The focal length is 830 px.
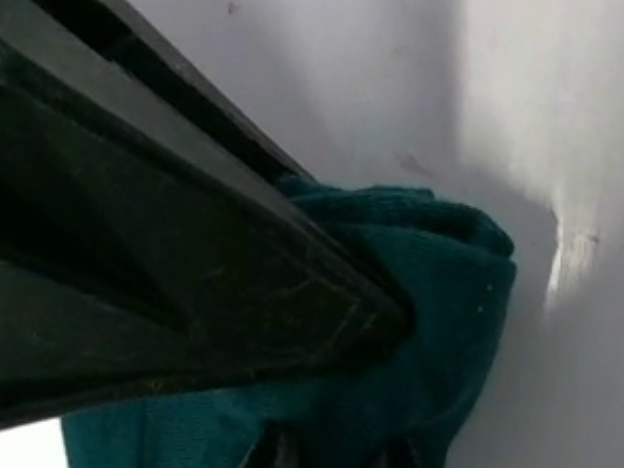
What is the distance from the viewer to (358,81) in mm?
157

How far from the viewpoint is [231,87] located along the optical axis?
0.169 m

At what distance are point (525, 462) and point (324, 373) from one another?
0.047 meters

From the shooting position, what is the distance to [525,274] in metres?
0.145

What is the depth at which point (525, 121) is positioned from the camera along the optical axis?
14.3 cm

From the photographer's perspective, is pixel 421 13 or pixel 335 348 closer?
pixel 335 348

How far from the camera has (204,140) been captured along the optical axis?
0.369 ft

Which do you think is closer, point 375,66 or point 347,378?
point 347,378

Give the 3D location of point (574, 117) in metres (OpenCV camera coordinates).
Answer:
(0.044, -0.019, 0.139)

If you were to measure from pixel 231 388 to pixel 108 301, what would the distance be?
1.20 inches

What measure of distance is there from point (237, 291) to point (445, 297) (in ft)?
0.110

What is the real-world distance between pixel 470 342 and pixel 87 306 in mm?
59

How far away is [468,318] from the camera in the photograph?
0.131 meters

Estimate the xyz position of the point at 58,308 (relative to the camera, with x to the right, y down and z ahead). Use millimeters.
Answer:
(-33, 10, 110)

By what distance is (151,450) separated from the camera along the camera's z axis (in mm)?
146

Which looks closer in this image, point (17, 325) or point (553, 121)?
point (17, 325)

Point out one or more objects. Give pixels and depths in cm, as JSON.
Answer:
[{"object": "green sock", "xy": [436, 333], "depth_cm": 13.0}]

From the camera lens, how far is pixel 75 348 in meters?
0.115
